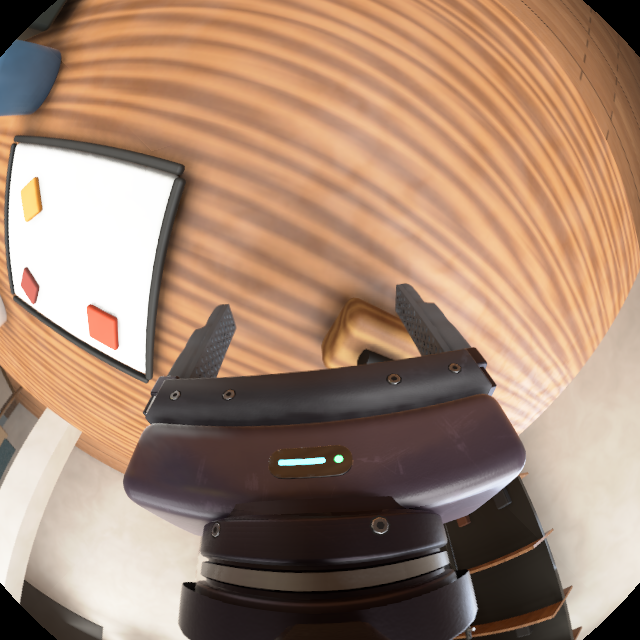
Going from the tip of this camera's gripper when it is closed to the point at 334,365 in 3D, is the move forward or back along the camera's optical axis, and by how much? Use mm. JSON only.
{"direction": "forward", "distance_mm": 19}

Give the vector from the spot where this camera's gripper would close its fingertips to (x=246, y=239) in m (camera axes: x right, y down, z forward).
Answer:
(-0.048, -0.048, 0.003)

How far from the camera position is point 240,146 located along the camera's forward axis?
0.132 meters

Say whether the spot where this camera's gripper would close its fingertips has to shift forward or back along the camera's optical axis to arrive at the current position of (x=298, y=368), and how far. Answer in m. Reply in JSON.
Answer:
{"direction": "forward", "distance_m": 0.065}

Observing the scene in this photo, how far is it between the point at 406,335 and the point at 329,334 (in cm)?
5.9

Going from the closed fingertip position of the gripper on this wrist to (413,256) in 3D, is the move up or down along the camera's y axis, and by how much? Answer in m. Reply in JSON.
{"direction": "up", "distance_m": 0.040}

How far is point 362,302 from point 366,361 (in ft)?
0.145

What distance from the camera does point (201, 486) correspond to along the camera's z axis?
0.044 metres

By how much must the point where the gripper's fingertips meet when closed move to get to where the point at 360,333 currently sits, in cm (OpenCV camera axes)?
(3.2, 1.8, 0.5)

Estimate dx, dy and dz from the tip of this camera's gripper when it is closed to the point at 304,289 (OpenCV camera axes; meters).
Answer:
(-0.007, -0.014, 0.025)

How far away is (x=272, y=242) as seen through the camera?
169mm

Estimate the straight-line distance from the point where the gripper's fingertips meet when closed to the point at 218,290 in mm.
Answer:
80

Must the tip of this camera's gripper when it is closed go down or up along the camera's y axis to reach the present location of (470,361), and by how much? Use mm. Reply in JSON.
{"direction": "down", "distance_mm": 23}

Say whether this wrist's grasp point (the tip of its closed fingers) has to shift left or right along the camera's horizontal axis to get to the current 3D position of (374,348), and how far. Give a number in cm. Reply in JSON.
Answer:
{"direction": "right", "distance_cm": 4.4}

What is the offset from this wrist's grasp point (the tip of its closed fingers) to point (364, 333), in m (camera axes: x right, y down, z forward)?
(0.035, 0.018, 0.006)

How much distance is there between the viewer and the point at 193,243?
164 millimetres

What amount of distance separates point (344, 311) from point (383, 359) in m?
0.045

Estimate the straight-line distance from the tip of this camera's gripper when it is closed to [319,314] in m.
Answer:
0.037

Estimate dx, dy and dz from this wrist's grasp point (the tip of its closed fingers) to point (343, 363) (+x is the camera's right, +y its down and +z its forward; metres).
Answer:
(0.022, 0.041, 0.019)

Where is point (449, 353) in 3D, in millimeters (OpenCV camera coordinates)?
(44, 11, 76)
